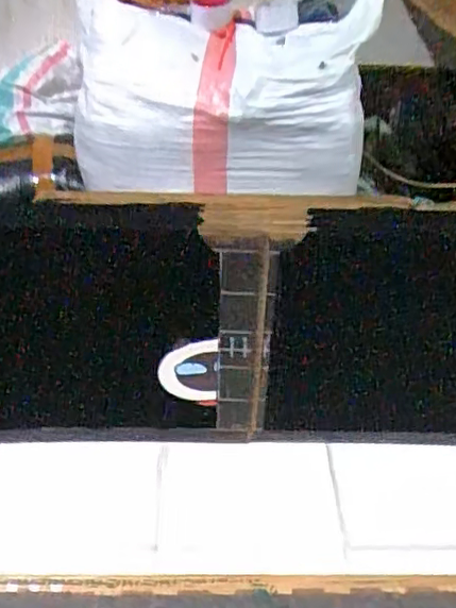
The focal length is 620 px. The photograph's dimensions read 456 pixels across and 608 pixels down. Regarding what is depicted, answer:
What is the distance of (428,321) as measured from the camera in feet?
4.471

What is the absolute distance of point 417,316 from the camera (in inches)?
53.28

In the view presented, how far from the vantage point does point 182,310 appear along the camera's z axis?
135.9 cm

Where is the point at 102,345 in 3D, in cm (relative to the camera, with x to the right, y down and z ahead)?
(-28.6, 9.5, 140.3)

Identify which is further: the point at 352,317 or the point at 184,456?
the point at 184,456

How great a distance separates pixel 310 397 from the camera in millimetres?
1492

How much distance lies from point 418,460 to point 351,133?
839mm

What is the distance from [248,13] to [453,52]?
26.20 inches

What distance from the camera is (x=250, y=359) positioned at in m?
1.398

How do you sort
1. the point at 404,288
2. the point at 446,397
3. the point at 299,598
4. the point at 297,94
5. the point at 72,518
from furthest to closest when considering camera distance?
the point at 72,518, the point at 446,397, the point at 404,288, the point at 297,94, the point at 299,598

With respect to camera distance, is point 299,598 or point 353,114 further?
point 353,114

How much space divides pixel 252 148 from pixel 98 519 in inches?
41.05

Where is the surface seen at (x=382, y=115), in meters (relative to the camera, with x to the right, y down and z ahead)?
(0.430, -0.528, 1.752)

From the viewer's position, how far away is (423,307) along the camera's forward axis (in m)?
1.342

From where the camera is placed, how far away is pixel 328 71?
1.154 metres

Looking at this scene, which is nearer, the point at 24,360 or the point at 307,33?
the point at 307,33

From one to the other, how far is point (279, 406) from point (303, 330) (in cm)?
24.1

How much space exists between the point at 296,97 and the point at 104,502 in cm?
110.7

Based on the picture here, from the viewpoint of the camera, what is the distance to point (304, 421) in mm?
1534

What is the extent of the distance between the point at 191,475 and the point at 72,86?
104.1 centimetres

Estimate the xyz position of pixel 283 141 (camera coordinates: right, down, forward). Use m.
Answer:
(0.106, -0.313, 1.202)

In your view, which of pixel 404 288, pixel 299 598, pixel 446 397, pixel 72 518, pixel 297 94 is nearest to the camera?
pixel 299 598

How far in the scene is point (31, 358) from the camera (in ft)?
4.647
